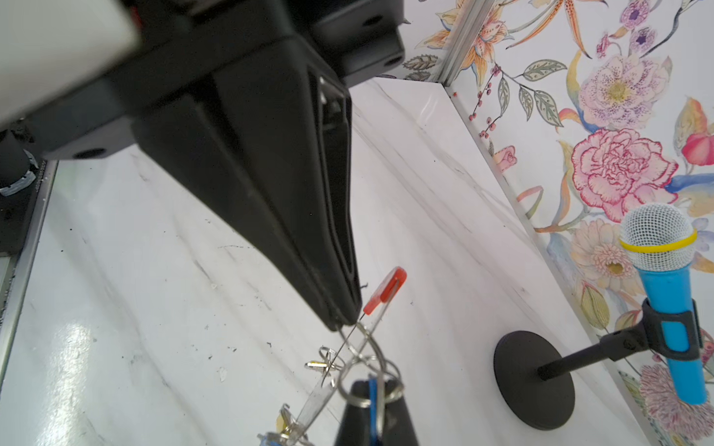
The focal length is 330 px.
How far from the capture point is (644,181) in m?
0.464

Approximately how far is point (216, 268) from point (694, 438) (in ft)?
2.214

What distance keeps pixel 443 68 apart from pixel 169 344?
793 mm

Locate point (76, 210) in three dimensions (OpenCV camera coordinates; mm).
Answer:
(-335, -15, 409)

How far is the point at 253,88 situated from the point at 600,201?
62.1 cm

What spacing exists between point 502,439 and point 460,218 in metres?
0.309

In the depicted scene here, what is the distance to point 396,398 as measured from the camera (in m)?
0.085

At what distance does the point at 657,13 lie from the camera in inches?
16.92

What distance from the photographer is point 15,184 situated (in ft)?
1.278

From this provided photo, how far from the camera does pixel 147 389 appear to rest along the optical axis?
33.6 cm

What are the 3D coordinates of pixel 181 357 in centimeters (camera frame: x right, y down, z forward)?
(-18.2, 13.1, 35.7)

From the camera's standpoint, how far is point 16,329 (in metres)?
0.336

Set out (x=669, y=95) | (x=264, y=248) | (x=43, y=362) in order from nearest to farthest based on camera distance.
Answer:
(x=264, y=248)
(x=43, y=362)
(x=669, y=95)

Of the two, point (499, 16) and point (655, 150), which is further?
point (499, 16)

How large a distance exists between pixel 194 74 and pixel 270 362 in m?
0.354

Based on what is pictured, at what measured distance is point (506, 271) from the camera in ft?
1.756

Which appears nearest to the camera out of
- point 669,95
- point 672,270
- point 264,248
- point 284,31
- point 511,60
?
point 284,31

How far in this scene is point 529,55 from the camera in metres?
0.621

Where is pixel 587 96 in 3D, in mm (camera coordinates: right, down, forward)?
(389, -200, 526)

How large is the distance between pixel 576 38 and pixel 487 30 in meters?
0.227

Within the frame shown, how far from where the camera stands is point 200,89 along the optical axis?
0.254 feet

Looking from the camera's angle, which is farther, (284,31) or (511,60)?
(511,60)

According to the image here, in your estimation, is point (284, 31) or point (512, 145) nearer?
point (284, 31)
